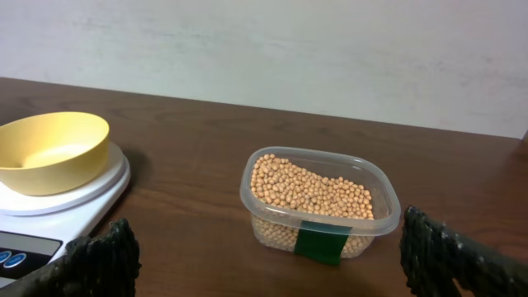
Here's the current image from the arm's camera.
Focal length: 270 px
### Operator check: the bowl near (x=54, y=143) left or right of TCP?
left

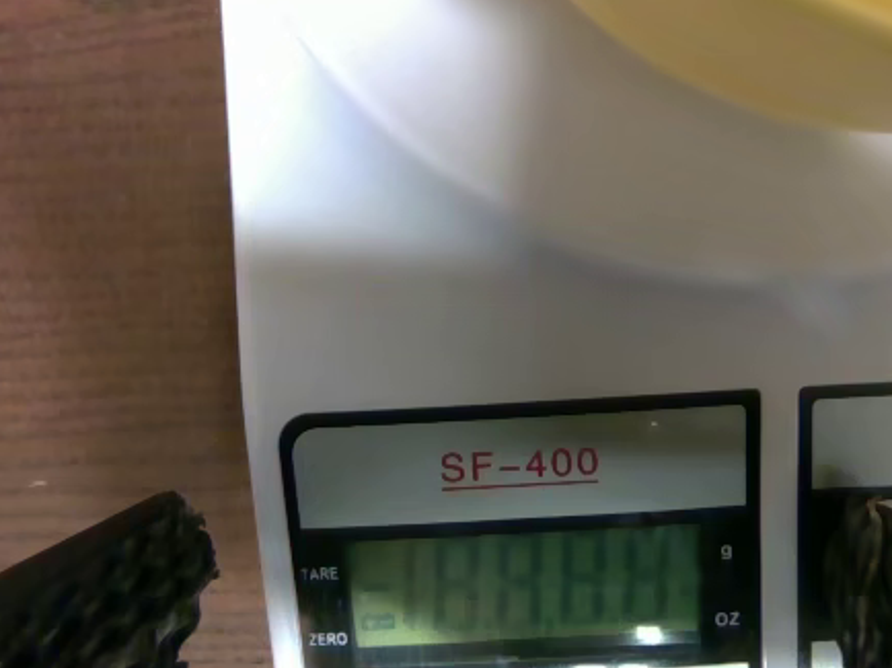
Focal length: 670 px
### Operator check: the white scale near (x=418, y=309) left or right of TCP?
left

